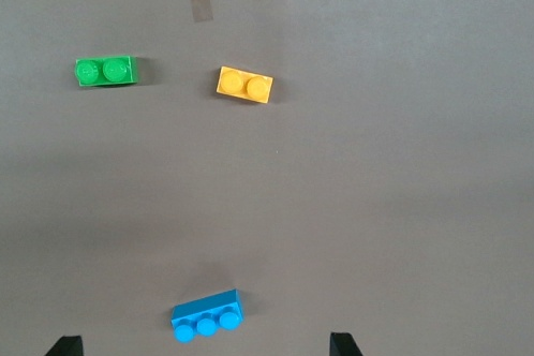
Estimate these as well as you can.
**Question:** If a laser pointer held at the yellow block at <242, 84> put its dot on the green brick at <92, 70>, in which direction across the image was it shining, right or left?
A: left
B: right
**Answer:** A

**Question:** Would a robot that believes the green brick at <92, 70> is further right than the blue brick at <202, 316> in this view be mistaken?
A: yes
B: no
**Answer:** A

